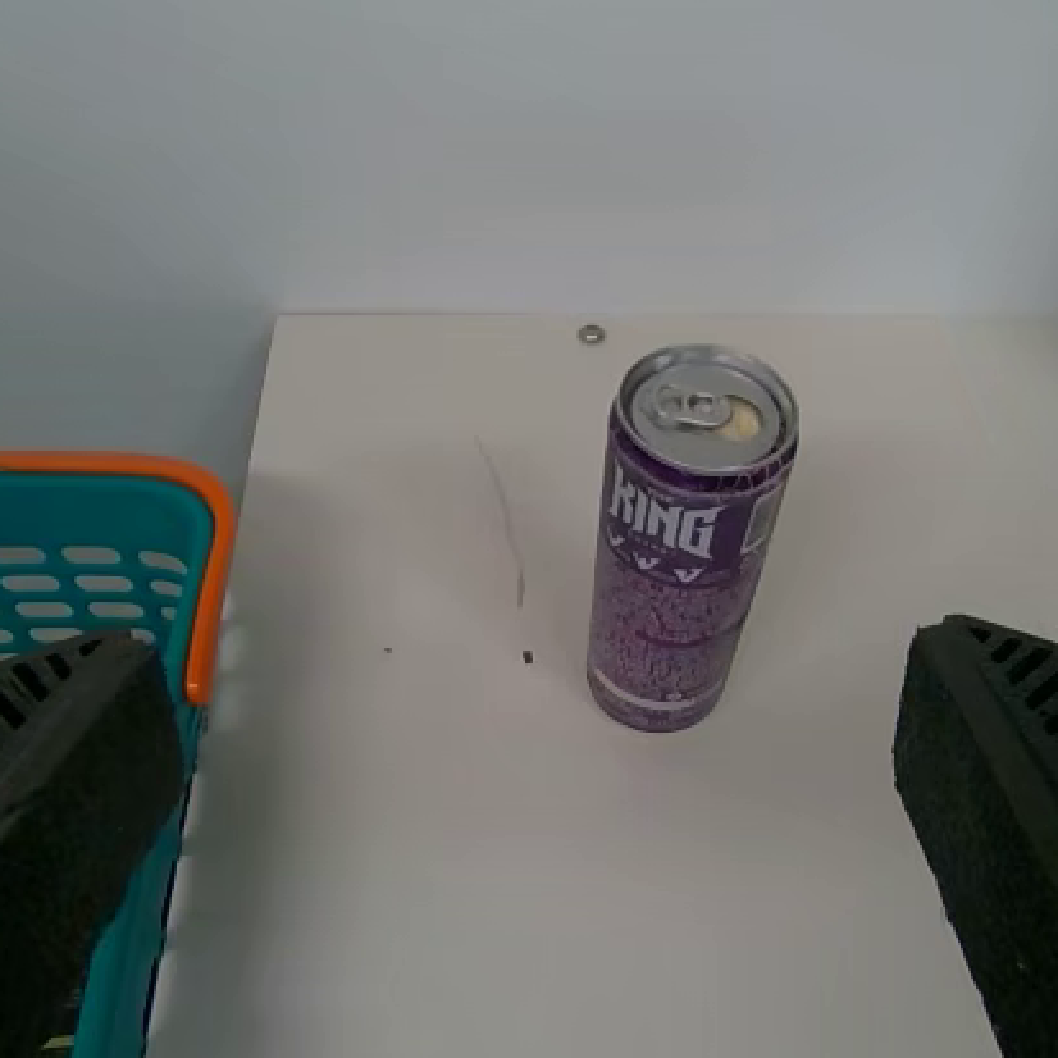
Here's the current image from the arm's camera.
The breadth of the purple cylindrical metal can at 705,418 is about 5.4 centimetres.
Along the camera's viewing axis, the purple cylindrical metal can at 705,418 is 29.0 centimetres out.
